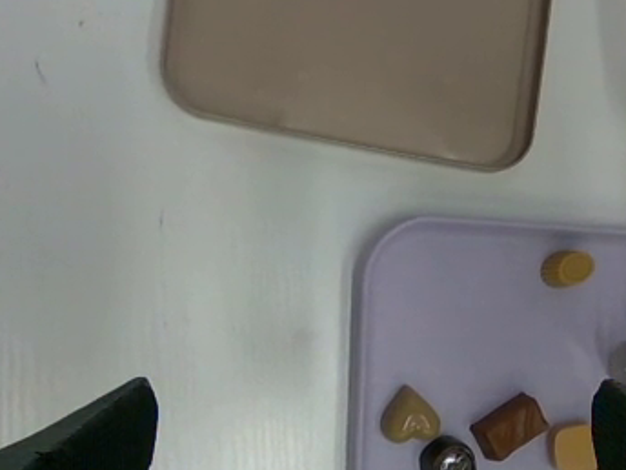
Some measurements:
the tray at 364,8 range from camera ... 13.8 inches
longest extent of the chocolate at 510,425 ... 1.4 inches
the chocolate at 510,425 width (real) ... 0.9 inches
